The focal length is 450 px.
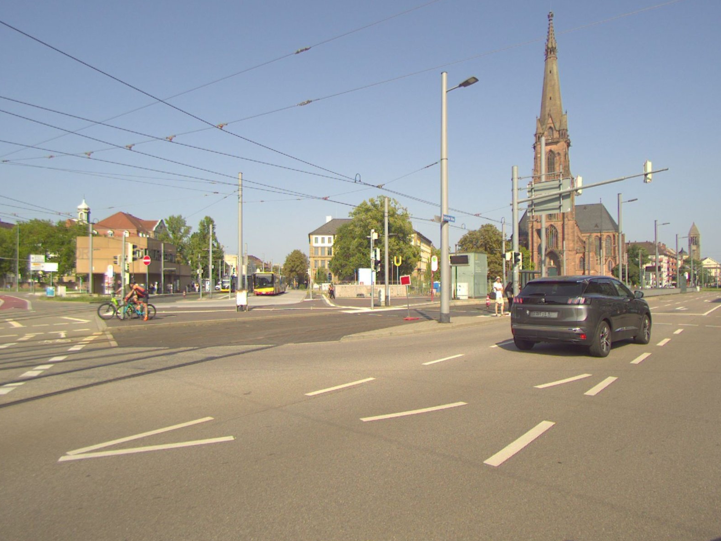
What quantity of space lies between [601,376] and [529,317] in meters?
1.88

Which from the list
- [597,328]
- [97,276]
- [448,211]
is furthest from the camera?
[97,276]

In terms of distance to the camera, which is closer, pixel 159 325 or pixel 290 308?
pixel 159 325

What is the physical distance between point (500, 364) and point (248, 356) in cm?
529

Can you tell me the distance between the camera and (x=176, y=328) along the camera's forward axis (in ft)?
51.6

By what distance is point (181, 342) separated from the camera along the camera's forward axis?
1219 centimetres

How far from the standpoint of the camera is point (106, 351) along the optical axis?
10.4 meters

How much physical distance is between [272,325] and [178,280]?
6518 centimetres

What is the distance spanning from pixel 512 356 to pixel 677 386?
9.80ft

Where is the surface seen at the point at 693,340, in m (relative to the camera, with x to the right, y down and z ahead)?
(8.18, 1.67, 11.18)

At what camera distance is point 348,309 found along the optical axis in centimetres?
2551

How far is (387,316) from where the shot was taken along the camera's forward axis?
20986 mm

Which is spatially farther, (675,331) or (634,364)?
(675,331)

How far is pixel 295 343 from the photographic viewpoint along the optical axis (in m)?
12.0

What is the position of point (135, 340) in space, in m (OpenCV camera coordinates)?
(-6.32, 1.89, 12.44)

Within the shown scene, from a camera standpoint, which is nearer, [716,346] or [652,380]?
[652,380]

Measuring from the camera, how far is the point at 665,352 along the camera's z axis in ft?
31.5

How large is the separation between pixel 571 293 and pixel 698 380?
2.28 metres

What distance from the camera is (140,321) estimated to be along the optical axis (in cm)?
1815

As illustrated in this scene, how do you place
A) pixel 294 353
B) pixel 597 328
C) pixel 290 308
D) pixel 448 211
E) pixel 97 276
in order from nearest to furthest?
pixel 597 328, pixel 294 353, pixel 448 211, pixel 290 308, pixel 97 276

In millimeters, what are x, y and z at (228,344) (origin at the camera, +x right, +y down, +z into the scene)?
(-3501, 1874, 11750)

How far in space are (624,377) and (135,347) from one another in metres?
10.7

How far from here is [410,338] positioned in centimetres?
1256
